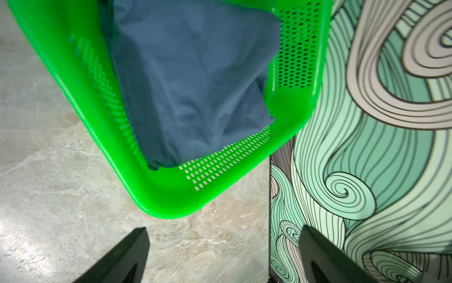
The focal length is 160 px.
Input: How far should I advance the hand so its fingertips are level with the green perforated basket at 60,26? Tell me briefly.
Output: 47 millimetres in the pointing direction.
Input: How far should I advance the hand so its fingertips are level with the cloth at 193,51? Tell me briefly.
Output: 168 millimetres in the pointing direction.
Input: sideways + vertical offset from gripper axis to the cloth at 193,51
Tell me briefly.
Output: You'd move 38 millimetres left and 94 millimetres up.
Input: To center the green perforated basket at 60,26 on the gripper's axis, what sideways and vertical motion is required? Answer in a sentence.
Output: It's 93 millimetres left and 103 millimetres up in the gripper's frame.
